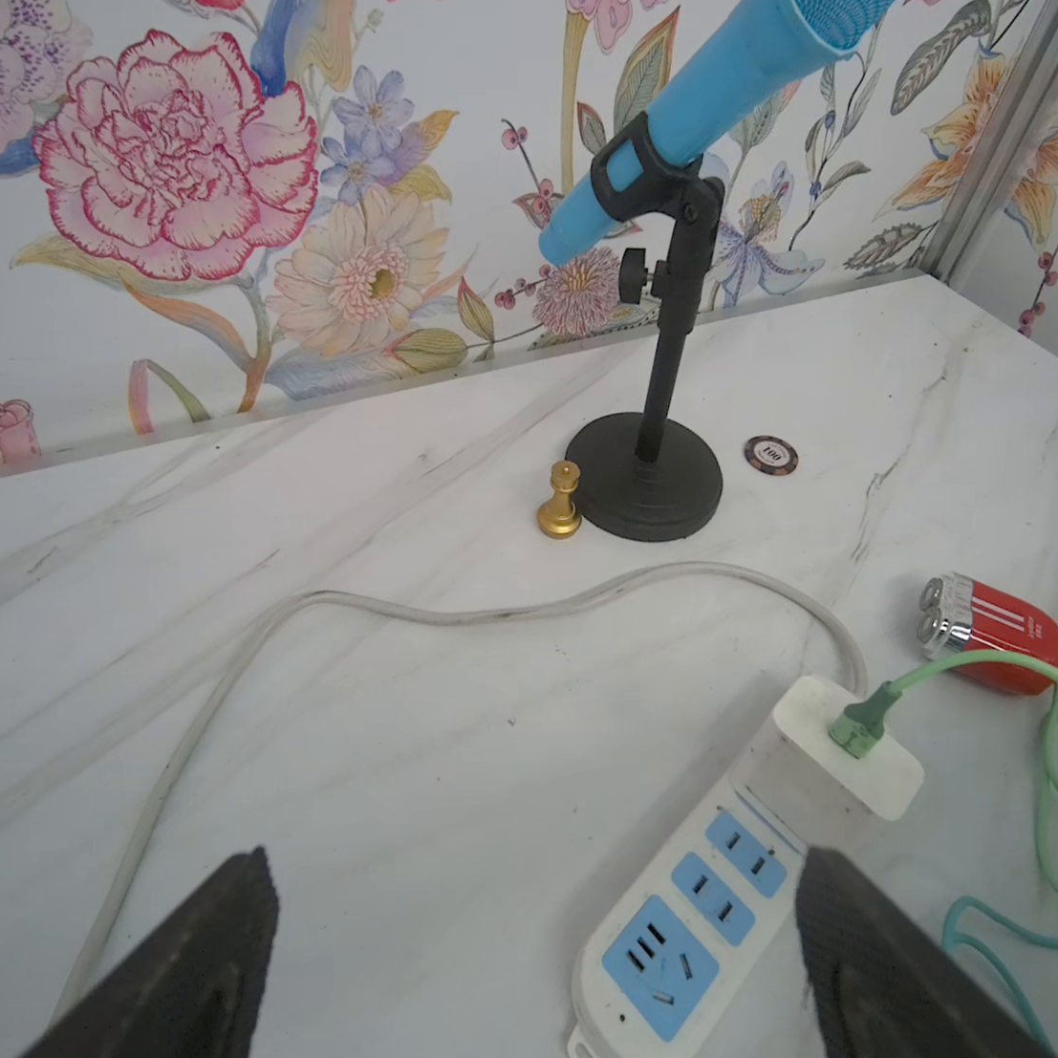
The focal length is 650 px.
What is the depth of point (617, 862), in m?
0.295
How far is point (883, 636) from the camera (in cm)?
38.9
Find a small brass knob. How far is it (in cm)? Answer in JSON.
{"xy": [557, 519], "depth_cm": 41.3}
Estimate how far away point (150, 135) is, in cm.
37.3
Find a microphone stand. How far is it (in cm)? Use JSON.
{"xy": [646, 495], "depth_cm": 42.5}
